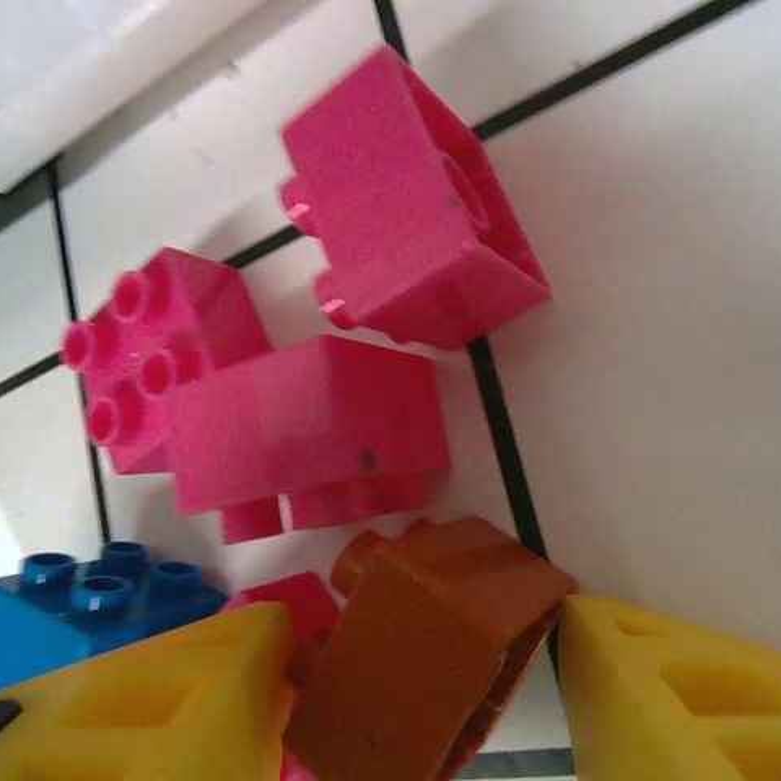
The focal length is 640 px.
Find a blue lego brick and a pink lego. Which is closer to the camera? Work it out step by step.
Blue lego brick: pixel (64, 610), depth ~ 10.8 cm
Pink lego: pixel (401, 196), depth ~ 7.8 cm
Compare the depths: 7.8 < 10.8
Answer: pink lego
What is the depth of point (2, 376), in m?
0.171
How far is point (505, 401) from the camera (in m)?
0.103
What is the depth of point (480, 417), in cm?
10.5
